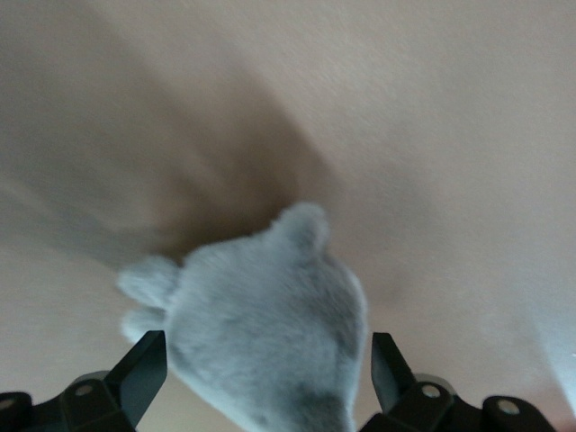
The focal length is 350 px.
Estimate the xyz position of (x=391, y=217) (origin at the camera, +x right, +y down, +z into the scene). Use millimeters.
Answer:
(50, -1, 172)

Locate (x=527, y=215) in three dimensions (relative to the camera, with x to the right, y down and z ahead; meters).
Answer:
(0.127, -0.002, 0.185)

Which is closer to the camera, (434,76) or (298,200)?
(434,76)

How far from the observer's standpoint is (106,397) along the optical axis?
100 mm

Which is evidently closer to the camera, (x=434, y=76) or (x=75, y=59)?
(x=75, y=59)

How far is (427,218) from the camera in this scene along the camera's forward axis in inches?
6.91

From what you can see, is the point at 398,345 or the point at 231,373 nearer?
the point at 231,373

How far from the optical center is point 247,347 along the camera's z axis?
133 mm

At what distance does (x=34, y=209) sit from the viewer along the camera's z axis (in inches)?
5.59

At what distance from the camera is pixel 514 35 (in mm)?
131

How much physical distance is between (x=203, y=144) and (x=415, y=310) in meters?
0.161

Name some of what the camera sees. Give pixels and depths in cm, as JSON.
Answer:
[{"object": "grey plush toy", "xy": [256, 328], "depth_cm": 13.4}]

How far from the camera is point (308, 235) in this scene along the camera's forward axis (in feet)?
0.455

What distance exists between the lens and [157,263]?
16.2cm

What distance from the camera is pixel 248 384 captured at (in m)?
0.131

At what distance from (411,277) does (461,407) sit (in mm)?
100

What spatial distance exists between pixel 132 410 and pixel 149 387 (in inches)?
0.56
